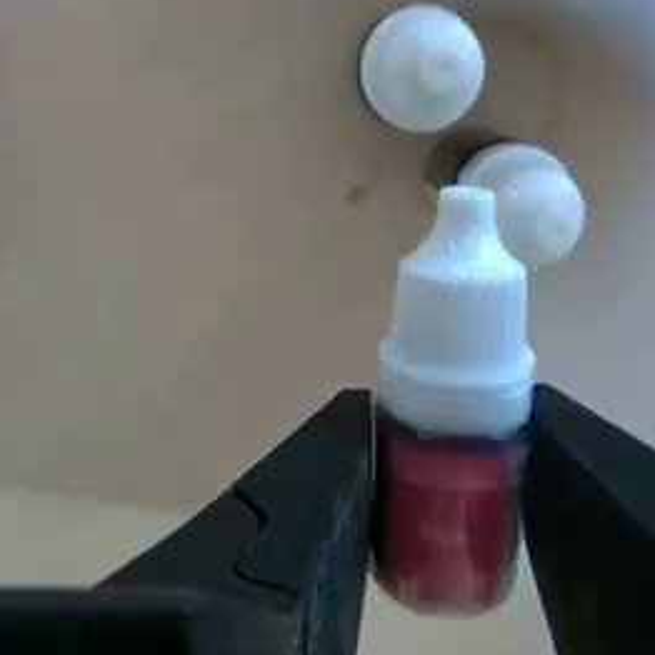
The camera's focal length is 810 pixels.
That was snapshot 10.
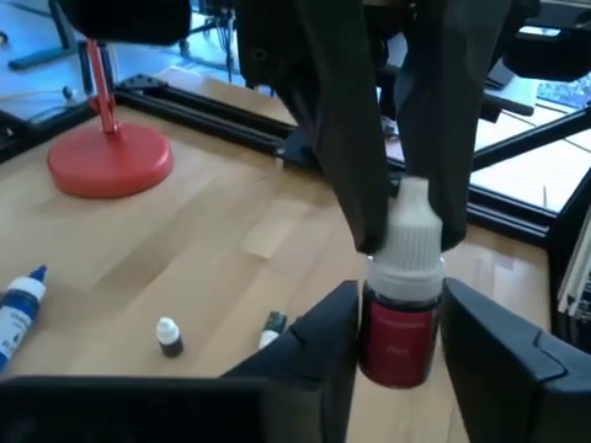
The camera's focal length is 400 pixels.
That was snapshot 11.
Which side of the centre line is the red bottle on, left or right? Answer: right
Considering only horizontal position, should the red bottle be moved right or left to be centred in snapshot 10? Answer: left
